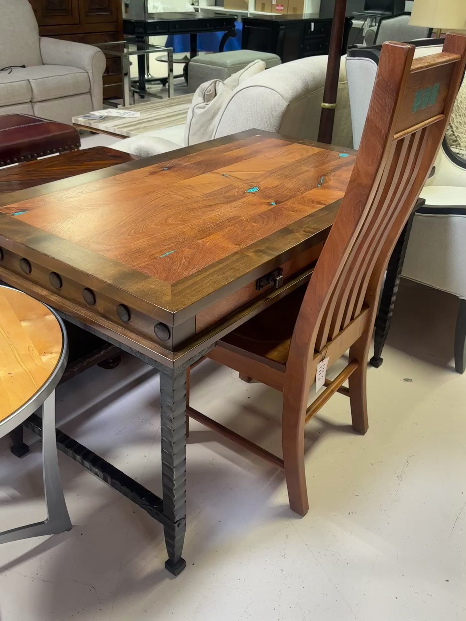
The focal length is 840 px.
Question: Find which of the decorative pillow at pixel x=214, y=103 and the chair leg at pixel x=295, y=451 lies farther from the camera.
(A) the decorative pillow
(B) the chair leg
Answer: A

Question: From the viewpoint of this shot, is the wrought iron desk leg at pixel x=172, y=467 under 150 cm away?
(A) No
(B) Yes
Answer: A

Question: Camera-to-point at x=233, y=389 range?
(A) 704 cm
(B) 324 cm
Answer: B

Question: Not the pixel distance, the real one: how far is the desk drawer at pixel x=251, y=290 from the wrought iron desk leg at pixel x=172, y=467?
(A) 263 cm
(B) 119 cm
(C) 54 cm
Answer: C

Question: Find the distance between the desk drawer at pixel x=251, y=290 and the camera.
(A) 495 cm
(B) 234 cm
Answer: B

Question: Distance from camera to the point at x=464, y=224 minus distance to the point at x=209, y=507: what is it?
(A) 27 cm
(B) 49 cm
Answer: B

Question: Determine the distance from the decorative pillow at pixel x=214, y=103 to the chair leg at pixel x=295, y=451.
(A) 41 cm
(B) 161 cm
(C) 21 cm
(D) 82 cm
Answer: B

